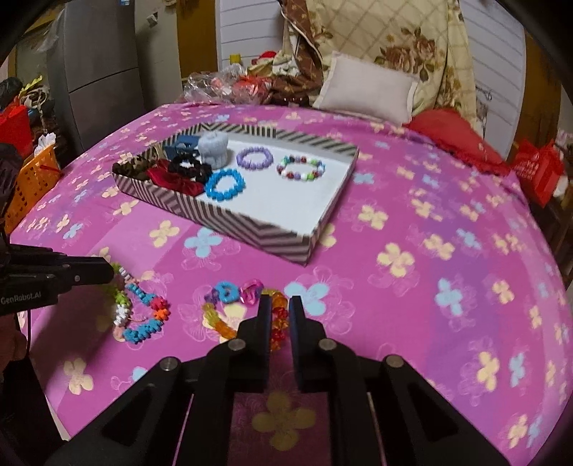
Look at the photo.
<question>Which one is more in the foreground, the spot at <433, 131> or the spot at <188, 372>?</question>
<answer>the spot at <188, 372></answer>
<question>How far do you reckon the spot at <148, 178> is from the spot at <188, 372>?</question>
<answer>0.306 m</answer>
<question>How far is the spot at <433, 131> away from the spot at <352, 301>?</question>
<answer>0.692 m</answer>
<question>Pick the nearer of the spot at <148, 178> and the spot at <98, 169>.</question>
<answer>the spot at <148, 178></answer>
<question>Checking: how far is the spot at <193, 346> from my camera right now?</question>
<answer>0.140 m</answer>
